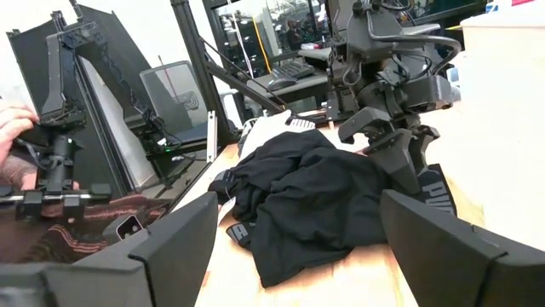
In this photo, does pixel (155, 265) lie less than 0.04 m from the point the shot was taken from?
No
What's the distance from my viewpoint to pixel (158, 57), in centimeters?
308.5 cm
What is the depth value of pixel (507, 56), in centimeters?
16.4 cm
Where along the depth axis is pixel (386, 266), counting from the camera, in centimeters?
29.4 cm
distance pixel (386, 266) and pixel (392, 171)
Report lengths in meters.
0.111 m
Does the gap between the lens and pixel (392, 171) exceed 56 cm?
No
